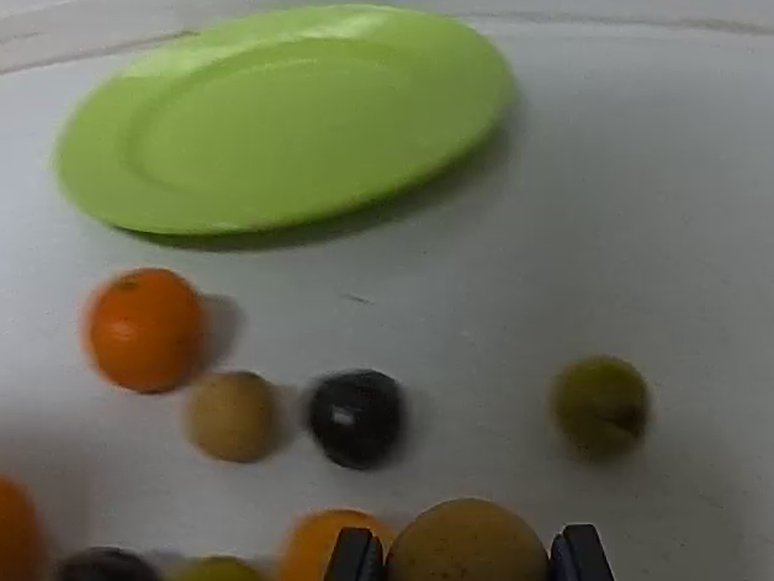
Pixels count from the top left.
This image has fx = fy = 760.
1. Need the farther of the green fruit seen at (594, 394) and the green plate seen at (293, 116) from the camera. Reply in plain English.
In this photo, of the green fruit seen at (594, 394) and the green plate seen at (293, 116), the more distant one is the green plate.
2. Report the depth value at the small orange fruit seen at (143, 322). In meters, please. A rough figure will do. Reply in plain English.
In this image, the depth of the small orange fruit seen at (143, 322) is roughly 0.21 m.
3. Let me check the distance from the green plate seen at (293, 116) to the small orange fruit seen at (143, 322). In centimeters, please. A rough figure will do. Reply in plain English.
A string stretched from the green plate seen at (293, 116) to the small orange fruit seen at (143, 322) would measure 17 cm.
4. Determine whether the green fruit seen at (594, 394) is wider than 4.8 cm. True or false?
False
